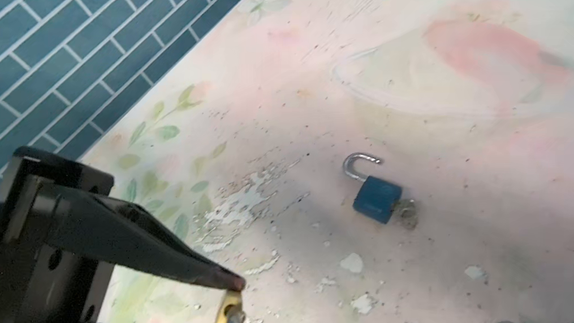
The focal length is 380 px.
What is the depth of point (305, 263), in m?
0.374
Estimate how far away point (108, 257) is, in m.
0.150
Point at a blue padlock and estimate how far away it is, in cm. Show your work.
Location: (378, 200)
Edge pixels: (355, 210), (392, 183)
Span in the image = sqrt((392 - 355)^2 + (210 - 183)^2) = 46 px
Actual span: about 4.3 cm
Depth = focal length * actual span / span in the image = 380 * 4.3 / 46 = 35.5 cm
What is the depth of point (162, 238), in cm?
19.2
